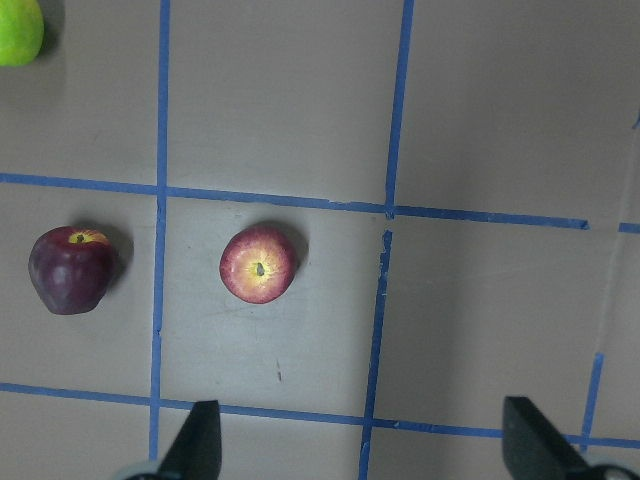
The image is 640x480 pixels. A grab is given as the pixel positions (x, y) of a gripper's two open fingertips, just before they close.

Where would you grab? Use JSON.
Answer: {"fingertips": [[226, 231], [295, 291]]}

